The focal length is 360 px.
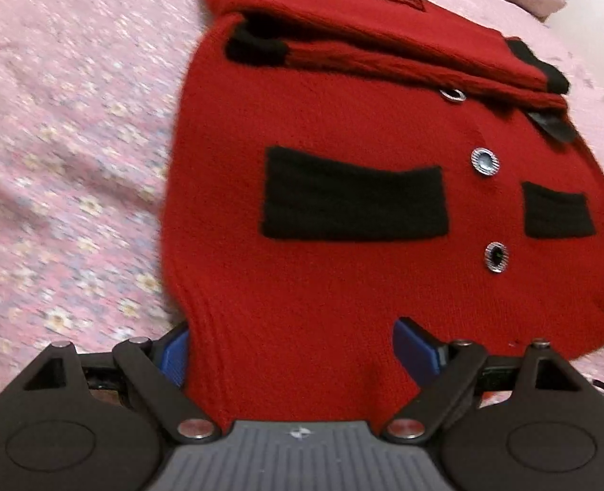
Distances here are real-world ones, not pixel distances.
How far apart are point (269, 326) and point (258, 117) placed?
0.11 metres

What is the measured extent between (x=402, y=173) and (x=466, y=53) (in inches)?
6.81

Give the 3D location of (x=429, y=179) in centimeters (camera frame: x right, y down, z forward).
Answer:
(8.1, -4.2, 21.4)

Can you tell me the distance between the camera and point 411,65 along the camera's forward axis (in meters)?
0.25

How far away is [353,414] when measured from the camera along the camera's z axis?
155 millimetres

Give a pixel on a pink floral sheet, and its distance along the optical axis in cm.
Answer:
(41, 155), 14.7 cm

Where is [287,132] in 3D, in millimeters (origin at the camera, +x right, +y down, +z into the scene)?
(-8, -62, 190)

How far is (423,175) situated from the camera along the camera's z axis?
0.21 meters

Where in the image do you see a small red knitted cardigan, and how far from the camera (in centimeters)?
(350, 122), 21.0 centimeters

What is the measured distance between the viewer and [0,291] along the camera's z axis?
0.391ft

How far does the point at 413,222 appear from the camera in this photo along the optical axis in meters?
0.20

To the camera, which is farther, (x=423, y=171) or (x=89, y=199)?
(x=423, y=171)

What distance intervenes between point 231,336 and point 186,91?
0.13 meters

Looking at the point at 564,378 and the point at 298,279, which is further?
the point at 298,279

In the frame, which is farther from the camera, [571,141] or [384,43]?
[571,141]

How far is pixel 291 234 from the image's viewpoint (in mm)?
181

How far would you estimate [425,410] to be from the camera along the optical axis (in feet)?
0.22

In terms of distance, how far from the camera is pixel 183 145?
0.17 metres

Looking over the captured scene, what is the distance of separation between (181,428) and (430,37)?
333mm
